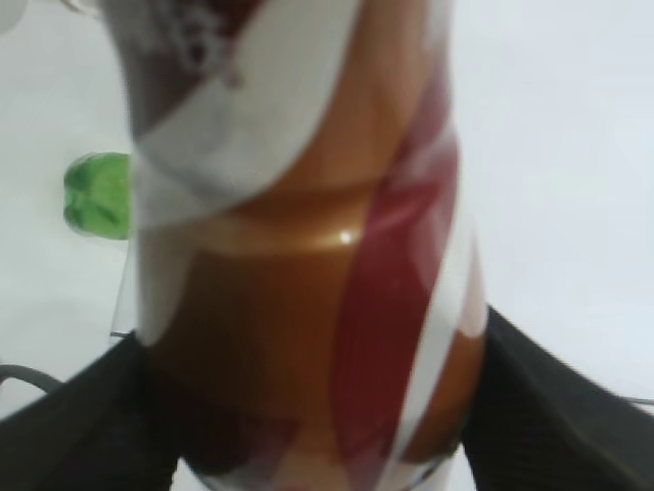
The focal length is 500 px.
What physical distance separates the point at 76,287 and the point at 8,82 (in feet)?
0.462

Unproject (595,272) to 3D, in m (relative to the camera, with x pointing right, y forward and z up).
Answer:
(0.217, 0.412, -0.037)

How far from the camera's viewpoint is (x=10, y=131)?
0.287 m

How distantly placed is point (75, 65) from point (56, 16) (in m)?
0.031

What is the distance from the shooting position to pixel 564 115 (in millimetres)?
397

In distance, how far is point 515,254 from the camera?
408 mm

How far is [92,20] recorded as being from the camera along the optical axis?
349mm

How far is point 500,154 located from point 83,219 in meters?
0.309

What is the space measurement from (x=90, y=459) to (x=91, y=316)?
1.104 feet

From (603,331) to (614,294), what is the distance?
3.3 centimetres

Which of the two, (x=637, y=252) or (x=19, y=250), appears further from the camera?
(x=637, y=252)

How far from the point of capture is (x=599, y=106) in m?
0.399

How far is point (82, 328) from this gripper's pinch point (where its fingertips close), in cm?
30.0

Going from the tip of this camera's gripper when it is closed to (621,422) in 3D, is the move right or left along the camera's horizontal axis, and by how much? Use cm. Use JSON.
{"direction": "right", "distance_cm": 4.1}

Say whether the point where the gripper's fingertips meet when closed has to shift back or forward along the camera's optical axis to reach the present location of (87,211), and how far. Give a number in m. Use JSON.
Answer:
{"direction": "forward", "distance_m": 0.204}

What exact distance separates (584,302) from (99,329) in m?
0.383

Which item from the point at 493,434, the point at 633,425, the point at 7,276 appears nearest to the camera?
the point at 633,425

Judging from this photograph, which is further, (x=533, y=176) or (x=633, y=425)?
(x=533, y=176)

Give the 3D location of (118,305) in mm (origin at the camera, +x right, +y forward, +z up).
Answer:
(-167, 400, -62)

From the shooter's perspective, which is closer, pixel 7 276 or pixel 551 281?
pixel 7 276

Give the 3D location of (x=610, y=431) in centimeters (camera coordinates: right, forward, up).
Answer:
(3.7, 6.6, -2.7)

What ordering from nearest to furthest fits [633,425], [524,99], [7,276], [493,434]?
[633,425], [493,434], [7,276], [524,99]

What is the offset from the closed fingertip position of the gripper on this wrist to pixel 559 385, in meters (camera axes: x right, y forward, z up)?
(0.037, -0.042, 0.001)

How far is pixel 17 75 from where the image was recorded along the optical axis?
0.948 feet

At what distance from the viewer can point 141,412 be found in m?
0.086

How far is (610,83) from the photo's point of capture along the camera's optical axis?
0.400 m

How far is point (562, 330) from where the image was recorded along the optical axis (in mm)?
415
